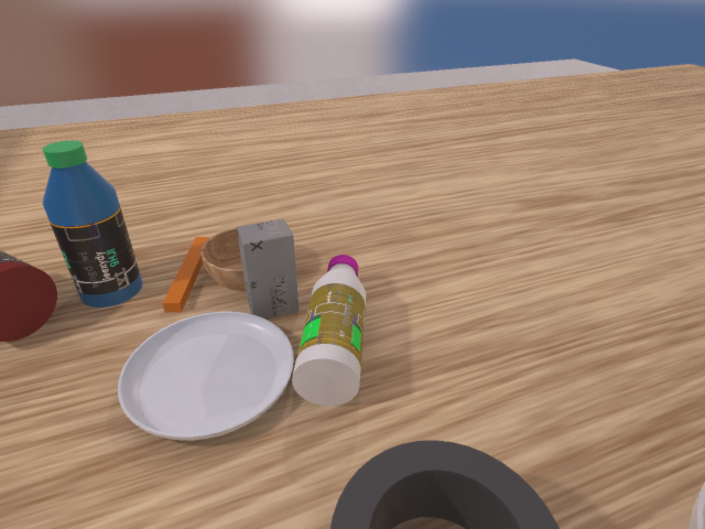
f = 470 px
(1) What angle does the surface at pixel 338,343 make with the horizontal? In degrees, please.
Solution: 19
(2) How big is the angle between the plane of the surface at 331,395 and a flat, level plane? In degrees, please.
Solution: 90
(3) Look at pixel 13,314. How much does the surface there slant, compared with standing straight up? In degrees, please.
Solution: 0
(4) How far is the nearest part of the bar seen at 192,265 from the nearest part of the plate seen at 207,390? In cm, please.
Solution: 2.9
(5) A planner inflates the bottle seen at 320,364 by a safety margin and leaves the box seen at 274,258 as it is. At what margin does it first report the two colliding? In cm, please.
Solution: 1.4
